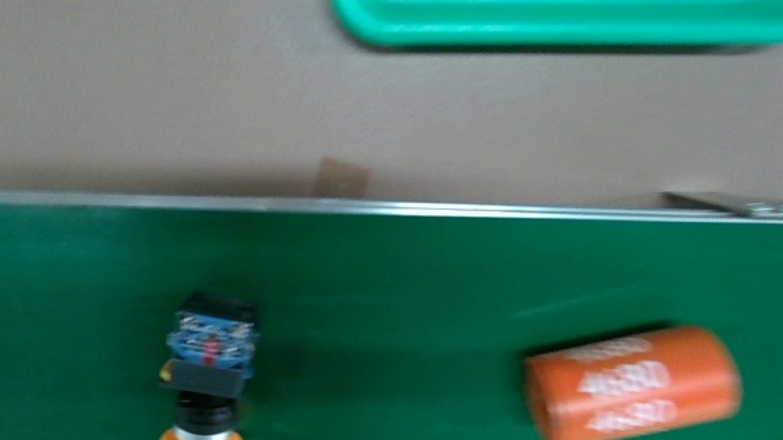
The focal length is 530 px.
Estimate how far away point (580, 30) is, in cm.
26.5
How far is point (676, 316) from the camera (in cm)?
26.3
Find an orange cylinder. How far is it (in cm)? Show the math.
Location: (632, 386)
Endpoints: (529, 405), (735, 365)
Span in the image = √((735 − 529)² + (405 − 365)²) = 210 px
Physical span ≈ 9.7 cm
Distance = focal length × physical span ÷ span in the image = 530 × 9.7 ÷ 210 = 24.5 cm
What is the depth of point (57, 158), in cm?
29.5
